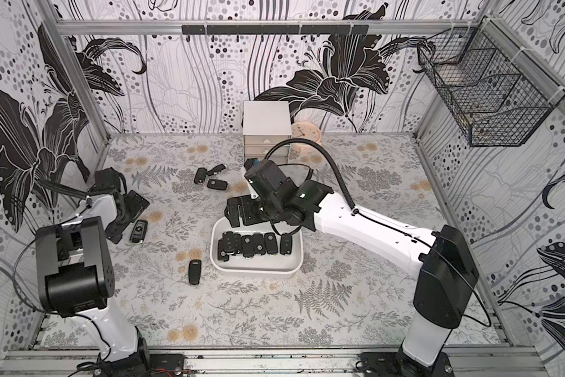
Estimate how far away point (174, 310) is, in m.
0.846
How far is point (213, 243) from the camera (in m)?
0.893
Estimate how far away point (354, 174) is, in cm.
111.5
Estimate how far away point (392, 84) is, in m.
1.114
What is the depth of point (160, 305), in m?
0.855
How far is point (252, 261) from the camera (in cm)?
92.6
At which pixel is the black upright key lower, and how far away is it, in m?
(195, 266), 0.904 m
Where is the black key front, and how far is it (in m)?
(248, 242), 0.942 m
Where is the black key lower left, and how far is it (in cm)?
(237, 237), 95.5 cm
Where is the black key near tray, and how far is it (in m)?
(225, 244), 0.932 m
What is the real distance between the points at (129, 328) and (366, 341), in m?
0.544
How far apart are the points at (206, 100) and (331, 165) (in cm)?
65.9
